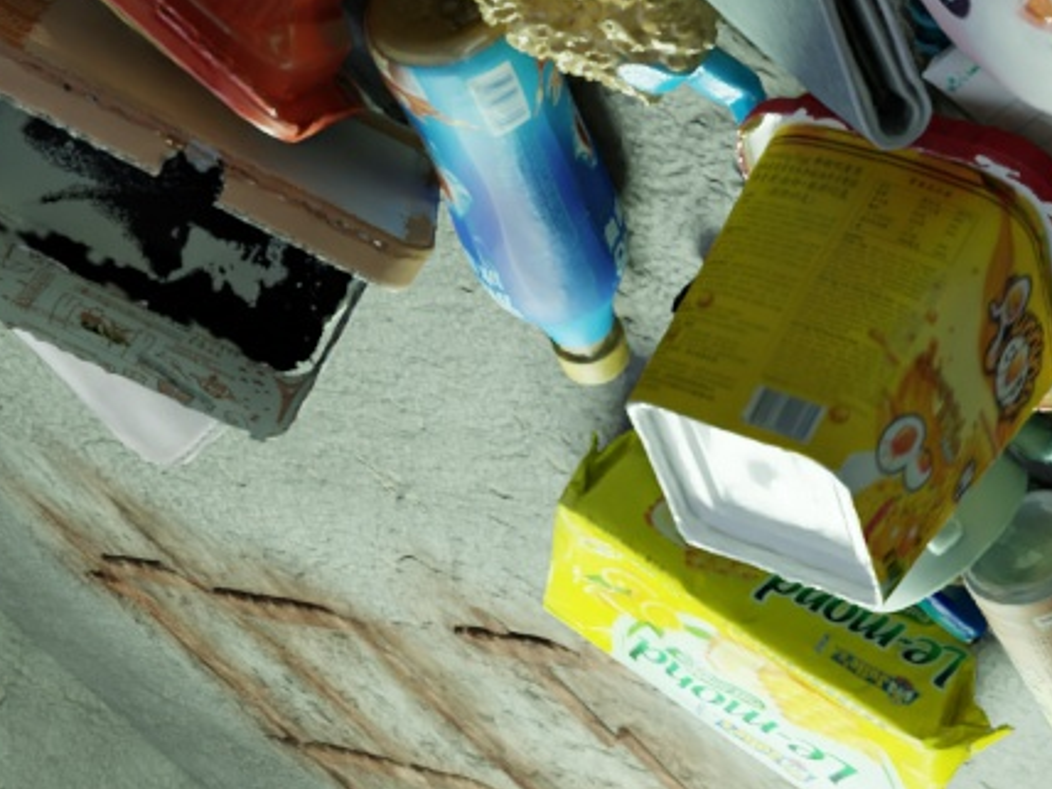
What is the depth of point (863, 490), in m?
0.930
